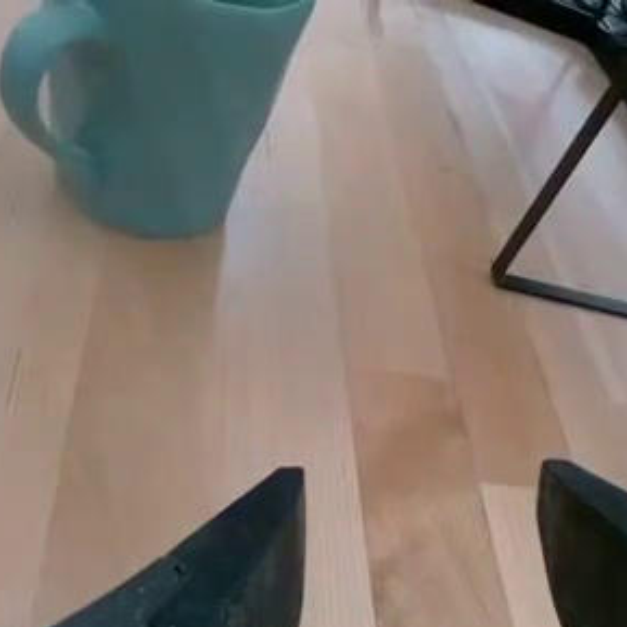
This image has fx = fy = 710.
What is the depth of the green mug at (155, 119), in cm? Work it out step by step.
Actual span: about 8.4 cm
Endpoints: (9, 119), (267, 119)
Span in pixels = 267 - 9 = 258 px
Depth = focal length * actual span / span in pixels = 710 * 8.4 / 258 = 23.1 cm
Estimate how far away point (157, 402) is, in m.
0.219
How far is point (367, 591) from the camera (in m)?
0.202
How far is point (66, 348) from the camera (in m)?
0.219
